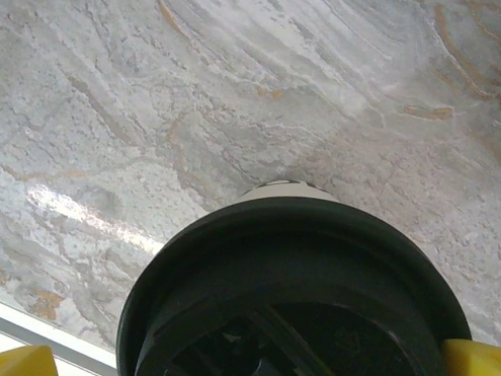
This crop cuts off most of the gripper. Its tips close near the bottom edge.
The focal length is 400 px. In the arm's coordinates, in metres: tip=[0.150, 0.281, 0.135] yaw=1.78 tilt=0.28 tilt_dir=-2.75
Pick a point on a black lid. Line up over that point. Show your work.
Black lid: pixel (290, 340)
Spot straight below the gripper: (246, 362)
Offset right in the image ~ 0.010 m
Offset up in the image ~ 0.008 m
Image right, in the arm's axes = (cos(yaw), sin(yaw)) = (cos(1.78), sin(1.78)) = (-0.208, 0.978)
Image up, in the arm's axes = (-sin(yaw), cos(yaw)) = (-0.978, -0.208)
Move = offset right * image right + offset up * image up = 0.010 * (-0.208, 0.978) + 0.008 * (-0.978, -0.208) = (-0.010, 0.008) m
New position = tip + move = (0.150, 0.281) + (-0.010, 0.008) = (0.140, 0.289) m
Length of the move = sqrt((-0.010)**2 + 0.008**2) = 0.013 m
Lined up before moving (within 0.02 m)? 0.013 < 0.02, so yes
